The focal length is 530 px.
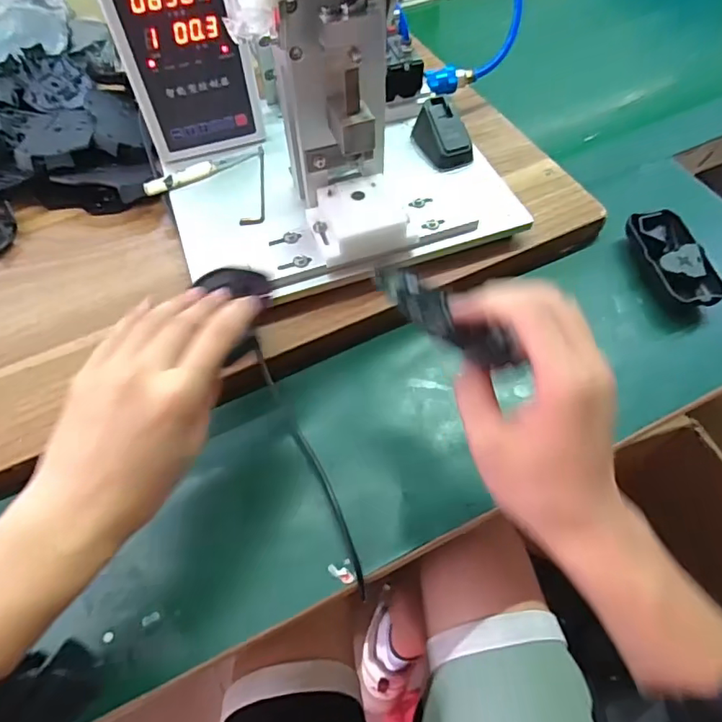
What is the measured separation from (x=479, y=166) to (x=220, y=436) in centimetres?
35.2

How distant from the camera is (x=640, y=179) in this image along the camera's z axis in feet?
1.923

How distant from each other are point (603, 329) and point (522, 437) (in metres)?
0.268

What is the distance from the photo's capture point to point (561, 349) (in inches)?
10.47

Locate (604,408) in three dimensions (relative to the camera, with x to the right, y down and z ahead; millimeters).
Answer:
(123, 24, 270)

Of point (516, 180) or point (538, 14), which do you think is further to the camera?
point (538, 14)

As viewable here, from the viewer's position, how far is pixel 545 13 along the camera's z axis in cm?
104.6

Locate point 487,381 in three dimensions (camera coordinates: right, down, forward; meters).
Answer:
(0.069, 0.011, 0.290)

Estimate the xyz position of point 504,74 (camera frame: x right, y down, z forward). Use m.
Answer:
(0.301, -0.604, 1.127)

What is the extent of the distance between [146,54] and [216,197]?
4.97 inches

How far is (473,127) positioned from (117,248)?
40.3 cm

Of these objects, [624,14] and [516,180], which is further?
[624,14]

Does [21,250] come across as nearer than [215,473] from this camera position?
No

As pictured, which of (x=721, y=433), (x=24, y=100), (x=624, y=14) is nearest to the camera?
(x=24, y=100)

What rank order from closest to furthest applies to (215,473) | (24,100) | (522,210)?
(215,473) < (522,210) < (24,100)

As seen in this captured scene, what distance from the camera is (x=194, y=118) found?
0.515 m

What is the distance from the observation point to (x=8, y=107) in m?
0.591

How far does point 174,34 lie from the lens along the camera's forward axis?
45.1cm

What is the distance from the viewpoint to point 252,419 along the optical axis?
448 millimetres

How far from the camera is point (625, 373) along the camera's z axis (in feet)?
1.560

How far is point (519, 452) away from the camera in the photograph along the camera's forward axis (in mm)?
274

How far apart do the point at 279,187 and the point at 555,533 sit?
389 mm

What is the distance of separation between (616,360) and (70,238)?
0.525m
